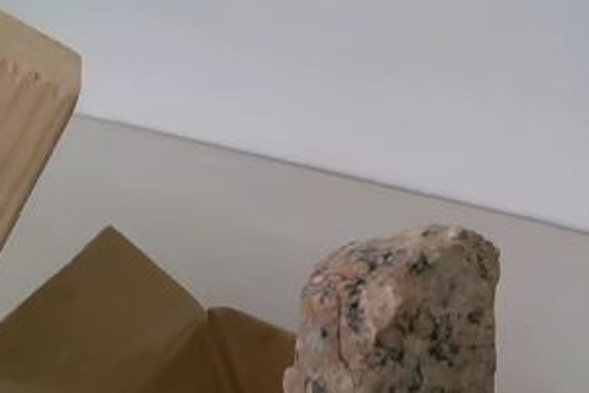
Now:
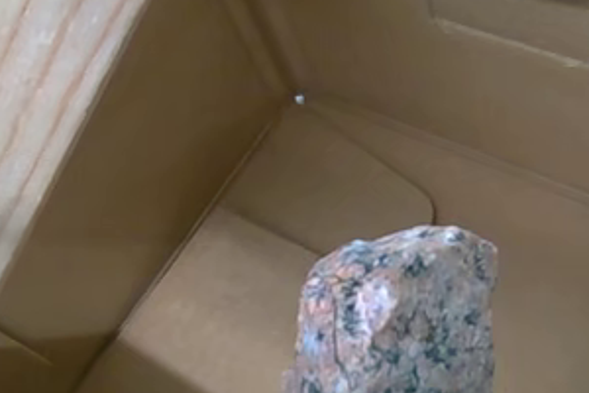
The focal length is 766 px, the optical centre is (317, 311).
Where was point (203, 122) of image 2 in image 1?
out of view
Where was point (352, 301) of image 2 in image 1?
moved
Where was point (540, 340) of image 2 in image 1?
out of view
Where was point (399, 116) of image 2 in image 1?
out of view
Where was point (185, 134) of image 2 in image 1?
out of view
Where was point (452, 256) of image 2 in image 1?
moved
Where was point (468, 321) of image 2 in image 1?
moved
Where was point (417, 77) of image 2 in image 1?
out of view
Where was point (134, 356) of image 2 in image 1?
out of view
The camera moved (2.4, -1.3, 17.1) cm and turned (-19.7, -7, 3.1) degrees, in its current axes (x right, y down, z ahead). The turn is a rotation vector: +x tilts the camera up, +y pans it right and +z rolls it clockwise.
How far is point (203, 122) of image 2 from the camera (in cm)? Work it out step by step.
Same point in image 1: out of view, so can't triangulate
Estimated depth ~ 30.7 cm
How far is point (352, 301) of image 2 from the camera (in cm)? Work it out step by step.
Same point in image 1: it moved, so can't triangulate
Estimated depth ~ 8.1 cm
